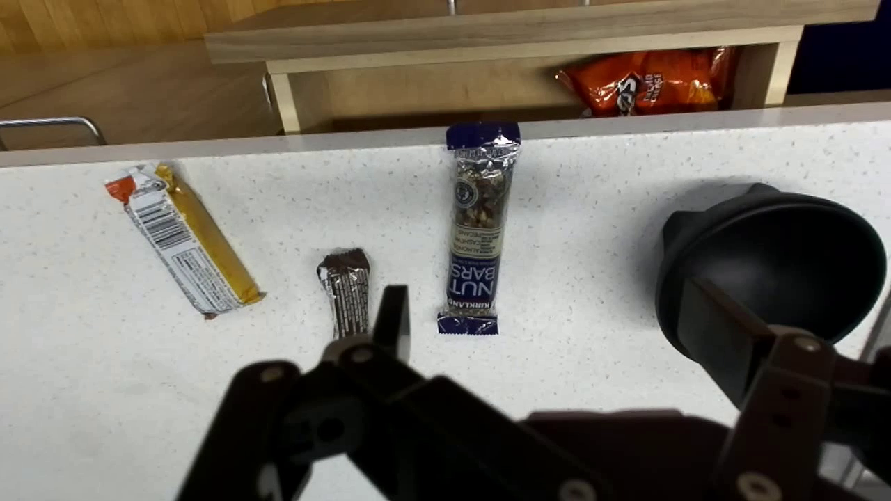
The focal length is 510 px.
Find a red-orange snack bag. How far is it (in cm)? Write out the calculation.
Location: (653, 83)
Edge pixels: (567, 87), (730, 78)
Apparent size = √((730 - 567)² + (87 - 78)²) = 163 px
Physical size ≈ 12.7 cm
Depth = focal length × physical size / apparent size = 510 × 12.7 / 163 = 39.7 cm
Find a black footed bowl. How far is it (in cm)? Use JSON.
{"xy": [800, 251], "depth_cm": 30.8}
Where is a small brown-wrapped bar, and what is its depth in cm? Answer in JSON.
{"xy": [347, 292], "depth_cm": 35.8}
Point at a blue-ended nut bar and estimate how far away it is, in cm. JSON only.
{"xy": [477, 229], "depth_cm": 33.4}
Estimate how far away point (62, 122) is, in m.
0.458
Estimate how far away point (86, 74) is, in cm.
81.3
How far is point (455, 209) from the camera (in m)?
0.334
